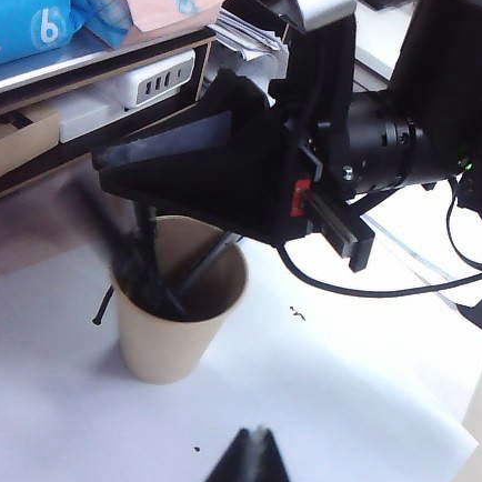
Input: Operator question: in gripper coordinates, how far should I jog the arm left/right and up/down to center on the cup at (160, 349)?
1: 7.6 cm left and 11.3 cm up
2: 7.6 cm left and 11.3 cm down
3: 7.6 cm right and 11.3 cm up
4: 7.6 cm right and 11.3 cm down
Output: 2
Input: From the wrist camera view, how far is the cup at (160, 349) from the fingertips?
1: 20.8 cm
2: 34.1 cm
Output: 1
